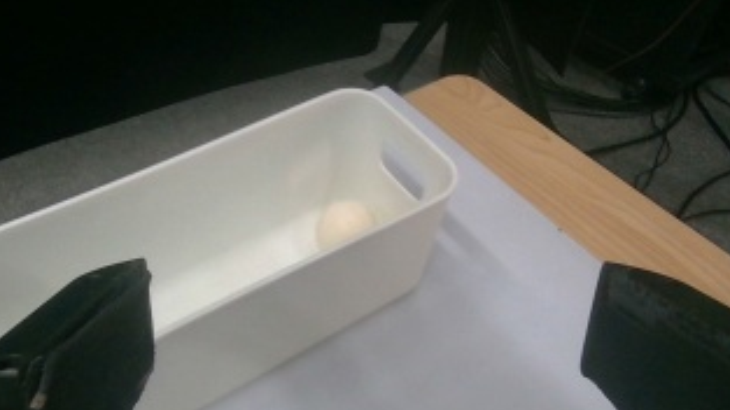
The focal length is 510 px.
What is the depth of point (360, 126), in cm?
30.7
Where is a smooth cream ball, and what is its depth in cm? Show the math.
Pixel: (346, 220)
Opposite edges: (315, 234), (367, 208)
Size in the image = √((367 - 315)² + (234 - 208)²) = 58 px
Physical size ≈ 4.0 cm
Distance from the camera = focal length · physical size / size in the image = 510 · 4.0 / 58 = 35.2 cm
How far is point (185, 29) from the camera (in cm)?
111.8
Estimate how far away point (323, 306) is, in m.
0.26
